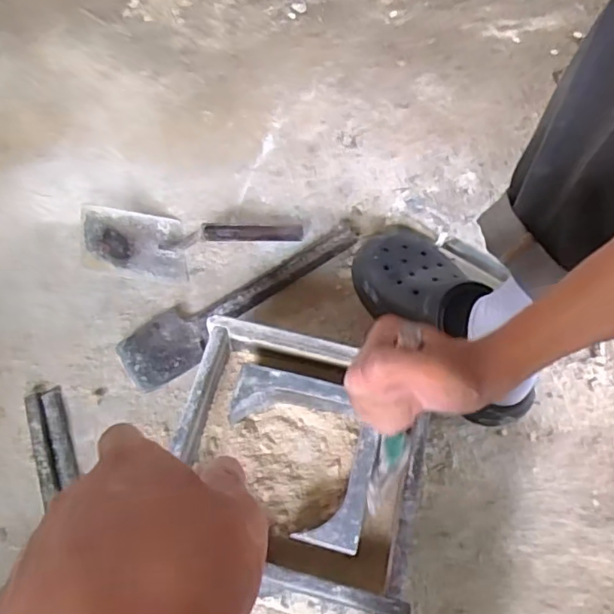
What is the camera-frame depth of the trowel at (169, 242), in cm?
74.3
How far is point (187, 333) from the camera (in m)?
0.73
